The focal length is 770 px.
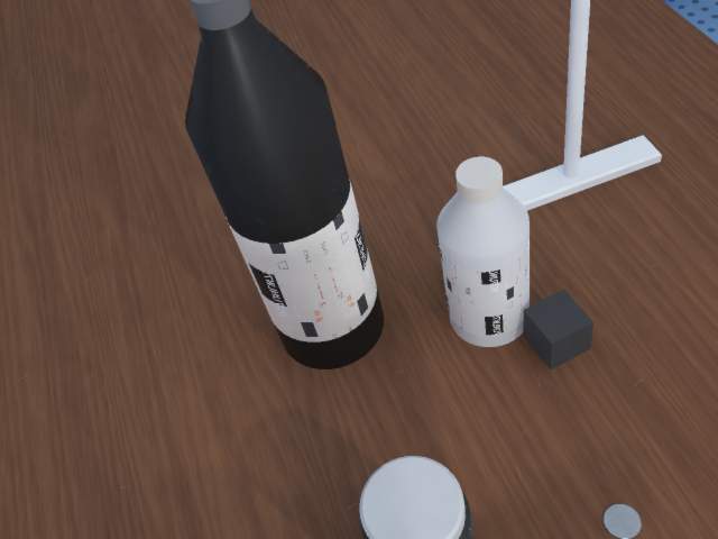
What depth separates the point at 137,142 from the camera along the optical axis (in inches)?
33.14

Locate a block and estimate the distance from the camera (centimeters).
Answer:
(558, 329), 55.8 centimeters

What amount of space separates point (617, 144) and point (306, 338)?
1.158 ft

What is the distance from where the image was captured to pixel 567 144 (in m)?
0.654

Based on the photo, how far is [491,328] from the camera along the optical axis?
58.0 centimetres

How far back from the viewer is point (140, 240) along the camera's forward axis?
743 millimetres

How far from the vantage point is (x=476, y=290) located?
0.546 metres

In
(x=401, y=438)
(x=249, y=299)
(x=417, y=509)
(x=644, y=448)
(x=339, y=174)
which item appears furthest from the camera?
(x=249, y=299)

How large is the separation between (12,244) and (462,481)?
0.512 metres

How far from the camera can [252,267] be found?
1.755ft

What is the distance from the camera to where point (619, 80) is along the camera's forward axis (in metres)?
0.769

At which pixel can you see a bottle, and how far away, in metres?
(283,185), 0.457 metres

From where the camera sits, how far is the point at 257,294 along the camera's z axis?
675 mm

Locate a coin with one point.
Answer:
[622, 521]

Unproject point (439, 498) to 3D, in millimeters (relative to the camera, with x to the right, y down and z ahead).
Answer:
(43, 124, 416)

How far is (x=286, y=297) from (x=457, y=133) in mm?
307

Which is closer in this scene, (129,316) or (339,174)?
(339,174)

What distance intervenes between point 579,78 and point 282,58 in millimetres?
274

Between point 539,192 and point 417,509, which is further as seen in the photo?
point 539,192

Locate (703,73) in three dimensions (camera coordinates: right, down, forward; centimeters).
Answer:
(33.9, -19.2, 75.4)
